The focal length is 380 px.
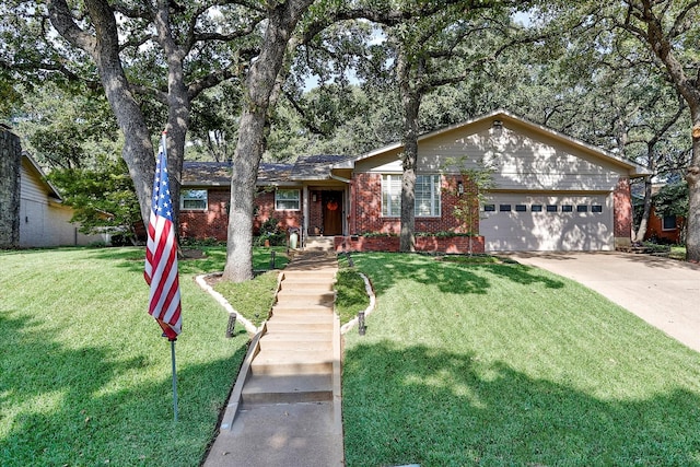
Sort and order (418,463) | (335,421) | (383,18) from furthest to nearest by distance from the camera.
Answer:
(383,18) > (335,421) > (418,463)

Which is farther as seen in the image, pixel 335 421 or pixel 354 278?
pixel 354 278

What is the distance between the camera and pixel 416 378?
188 inches

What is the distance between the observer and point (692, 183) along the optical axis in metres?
12.0

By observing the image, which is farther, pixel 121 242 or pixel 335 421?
pixel 121 242

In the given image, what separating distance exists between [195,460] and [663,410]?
5008 mm

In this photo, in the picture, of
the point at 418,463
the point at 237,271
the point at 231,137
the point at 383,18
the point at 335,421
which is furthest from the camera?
the point at 231,137

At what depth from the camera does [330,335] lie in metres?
6.07

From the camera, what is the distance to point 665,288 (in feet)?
27.7

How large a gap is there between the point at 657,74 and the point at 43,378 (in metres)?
23.1

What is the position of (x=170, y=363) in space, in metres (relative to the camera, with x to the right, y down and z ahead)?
(-2.40, 1.74, 5.09)

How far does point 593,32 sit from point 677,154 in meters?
19.8

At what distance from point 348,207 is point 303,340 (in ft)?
33.5

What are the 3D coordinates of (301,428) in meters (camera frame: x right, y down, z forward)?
(-0.54, 2.16, 4.22)

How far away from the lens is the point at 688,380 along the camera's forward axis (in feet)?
15.9

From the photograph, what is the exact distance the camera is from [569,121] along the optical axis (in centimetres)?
2675

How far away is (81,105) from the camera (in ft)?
63.5

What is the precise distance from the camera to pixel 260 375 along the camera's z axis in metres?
5.24

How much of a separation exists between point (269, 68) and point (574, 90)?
953 inches

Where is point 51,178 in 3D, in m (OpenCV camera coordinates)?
(-10.99, -2.02, 14.05)

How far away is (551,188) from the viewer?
15.0 metres

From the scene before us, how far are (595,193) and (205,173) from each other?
665 inches

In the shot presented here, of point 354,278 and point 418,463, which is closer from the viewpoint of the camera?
point 418,463
